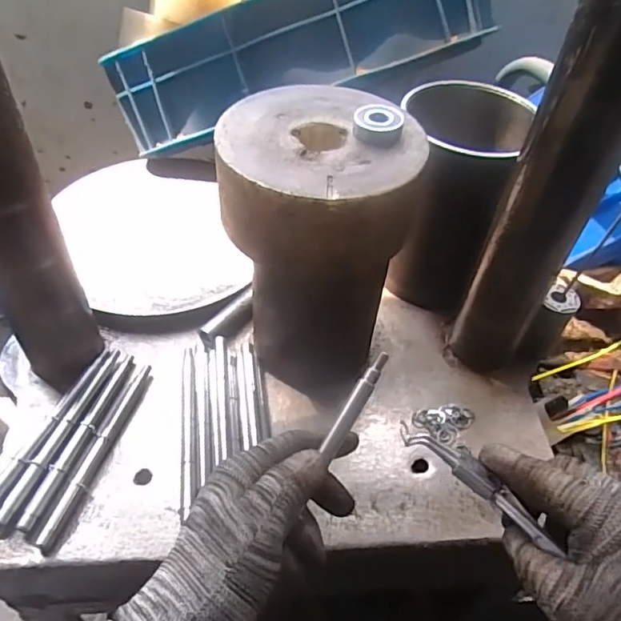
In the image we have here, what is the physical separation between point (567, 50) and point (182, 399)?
1.253ft

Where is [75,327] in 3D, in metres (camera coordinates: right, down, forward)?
(-0.198, 0.014, 0.454)

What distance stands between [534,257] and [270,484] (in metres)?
0.270

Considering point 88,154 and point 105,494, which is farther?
point 88,154

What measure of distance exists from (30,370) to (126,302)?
10.4cm

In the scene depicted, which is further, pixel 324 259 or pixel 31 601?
pixel 31 601

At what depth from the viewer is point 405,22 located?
574 mm

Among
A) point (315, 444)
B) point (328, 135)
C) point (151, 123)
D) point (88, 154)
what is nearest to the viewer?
point (315, 444)

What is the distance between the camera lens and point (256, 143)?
0.362 metres

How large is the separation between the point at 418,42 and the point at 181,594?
562mm

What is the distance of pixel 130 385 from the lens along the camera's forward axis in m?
0.478

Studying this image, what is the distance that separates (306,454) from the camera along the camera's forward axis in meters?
0.325

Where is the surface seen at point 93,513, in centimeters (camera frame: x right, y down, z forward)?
(-16.5, 15.4, 40.9)

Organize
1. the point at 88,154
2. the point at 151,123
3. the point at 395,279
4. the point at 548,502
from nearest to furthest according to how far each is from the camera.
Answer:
the point at 548,502
the point at 395,279
the point at 151,123
the point at 88,154

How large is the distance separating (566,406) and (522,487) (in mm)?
300

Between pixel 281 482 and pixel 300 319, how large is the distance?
5.78 inches

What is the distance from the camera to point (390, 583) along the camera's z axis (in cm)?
73.8

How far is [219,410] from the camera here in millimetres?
459

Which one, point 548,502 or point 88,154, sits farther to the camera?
point 88,154

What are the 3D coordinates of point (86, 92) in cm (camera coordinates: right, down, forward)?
(-37.7, -36.6, 90.5)

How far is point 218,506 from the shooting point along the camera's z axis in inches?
11.43

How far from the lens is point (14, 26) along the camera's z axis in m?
0.829

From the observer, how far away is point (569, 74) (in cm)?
32.6
